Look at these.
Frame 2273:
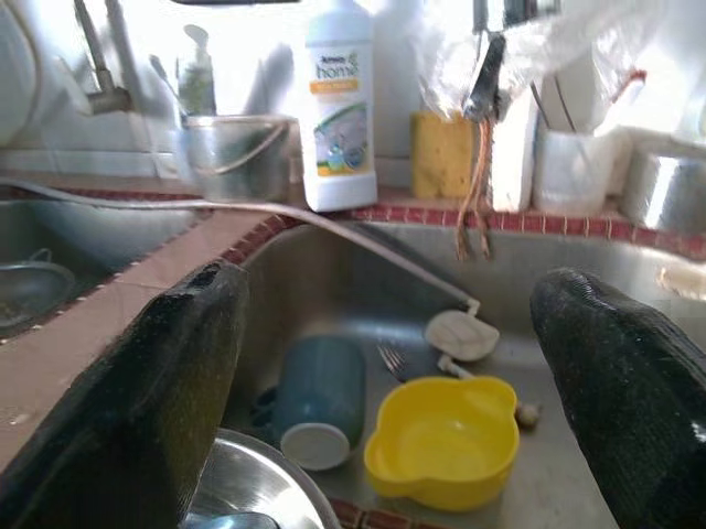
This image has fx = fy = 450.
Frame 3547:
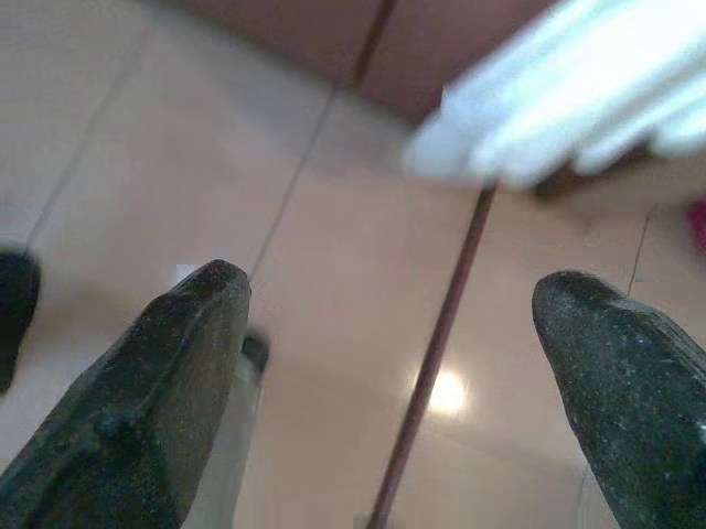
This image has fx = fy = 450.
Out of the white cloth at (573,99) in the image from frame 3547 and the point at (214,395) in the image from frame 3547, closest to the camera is the point at (214,395) in the image from frame 3547.
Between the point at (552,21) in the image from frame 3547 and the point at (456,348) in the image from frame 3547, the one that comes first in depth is the point at (552,21) in the image from frame 3547.
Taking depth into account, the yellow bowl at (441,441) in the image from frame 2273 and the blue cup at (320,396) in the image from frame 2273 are 106 mm apart.
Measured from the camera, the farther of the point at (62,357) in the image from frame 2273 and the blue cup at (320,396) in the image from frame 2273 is the blue cup at (320,396) in the image from frame 2273.
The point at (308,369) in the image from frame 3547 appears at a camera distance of 688 mm.
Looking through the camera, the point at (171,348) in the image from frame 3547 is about 64 mm away.
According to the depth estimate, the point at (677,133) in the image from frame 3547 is 351 mm from the camera.
